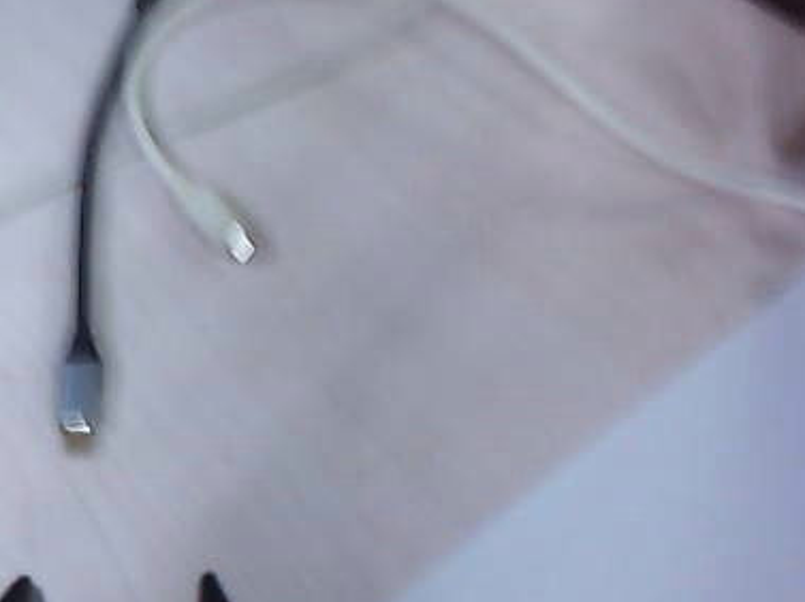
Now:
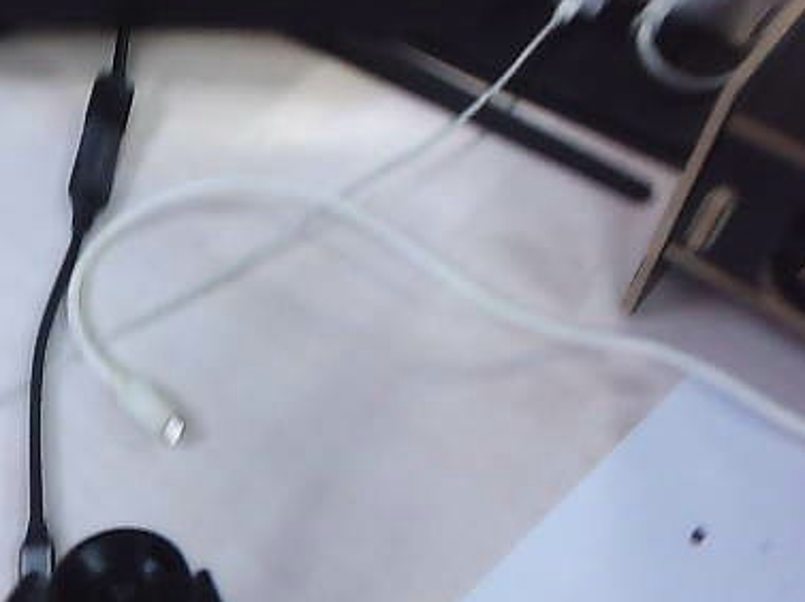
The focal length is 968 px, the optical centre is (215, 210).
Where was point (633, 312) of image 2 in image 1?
[793, 158]
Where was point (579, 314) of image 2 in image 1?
[728, 155]
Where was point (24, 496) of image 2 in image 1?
[69, 304]
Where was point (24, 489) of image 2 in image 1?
[69, 296]
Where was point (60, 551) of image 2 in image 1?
[108, 368]
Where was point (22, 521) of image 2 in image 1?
[66, 332]
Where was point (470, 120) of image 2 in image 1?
out of view
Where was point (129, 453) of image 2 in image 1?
[188, 266]
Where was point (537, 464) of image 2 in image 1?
[659, 323]
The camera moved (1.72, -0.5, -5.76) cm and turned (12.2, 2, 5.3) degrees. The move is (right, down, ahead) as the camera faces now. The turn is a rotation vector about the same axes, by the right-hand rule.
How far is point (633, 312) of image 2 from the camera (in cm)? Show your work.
Match in image 1: (793, 158)
Lens distortion: small
Corrected for the turn = (793, 158) rotated by (-12.2, -2, -5.3) degrees = (753, 313)
Shift in x = 753 - 633 = 120 px
Pixels from centre = 753 - 215 = 538 px
Depth = (focal length × move right - pixels from centre × move ahead) / shift = (968 × 1.72 - 538 × (-5.76)) / 120 = (1664.96 - (-3098.88)) / 120 = 4763.84 / 120 = 39.7 cm
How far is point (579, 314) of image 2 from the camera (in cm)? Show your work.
Match in image 1: (728, 155)
Lens distortion: small
Corrected for the turn = (728, 155) rotated by (-12.2, -2, -5.3) degrees = (690, 316)
Shift in x = 690 - 579 = 111 px
Pixels from centre = 690 - 215 = 475 px
Depth = (focal length × move right - pixels from centre × move ahead) / shift = (968 × 1.72 - 475 × (-5.76)) / 111 = (1664.96 - (-2736)) / 111 = 4400.96 / 111 = 39.6 cm
